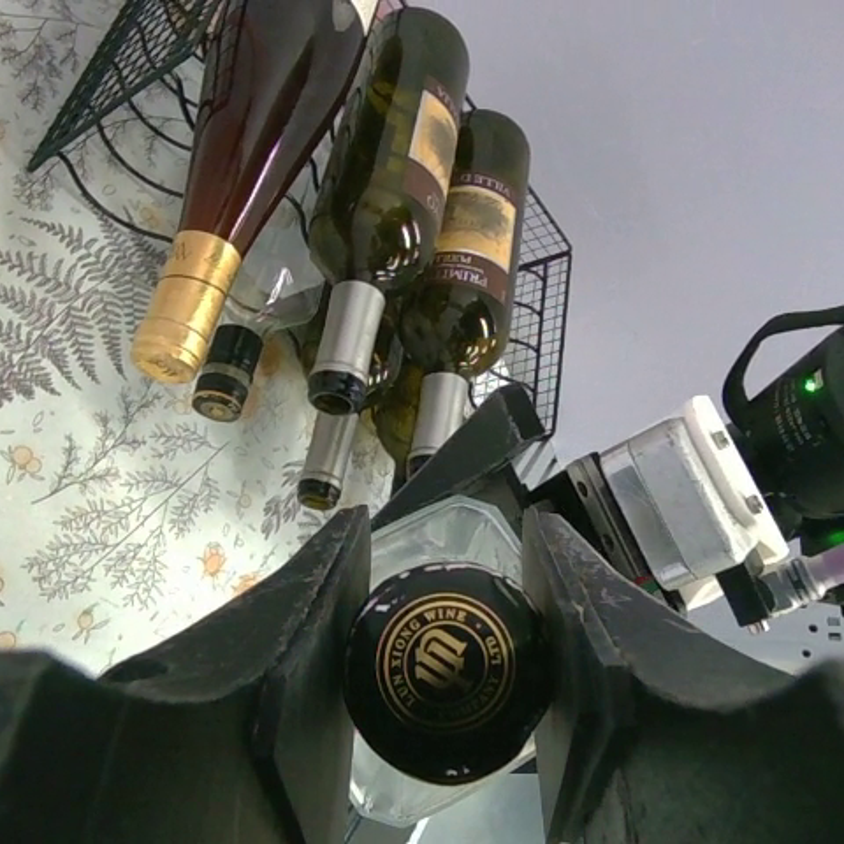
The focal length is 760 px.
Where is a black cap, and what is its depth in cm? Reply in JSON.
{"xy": [445, 649], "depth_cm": 10.4}
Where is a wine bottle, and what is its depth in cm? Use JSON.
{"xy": [384, 185], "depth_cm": 42.0}
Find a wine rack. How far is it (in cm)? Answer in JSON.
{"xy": [120, 132], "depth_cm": 47.3}
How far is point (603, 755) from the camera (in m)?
0.079
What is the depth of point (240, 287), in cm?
45.7
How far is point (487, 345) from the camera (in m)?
0.493
